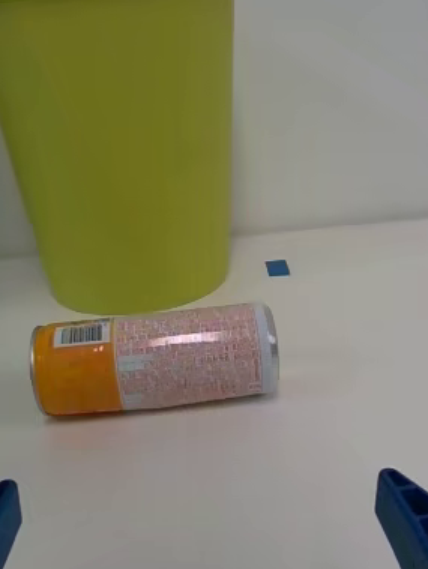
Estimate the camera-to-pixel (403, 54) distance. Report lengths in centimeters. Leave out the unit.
56.1
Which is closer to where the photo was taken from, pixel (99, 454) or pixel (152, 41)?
pixel (99, 454)
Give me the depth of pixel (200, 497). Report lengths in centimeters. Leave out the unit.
26.6
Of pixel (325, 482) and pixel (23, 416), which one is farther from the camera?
pixel (23, 416)
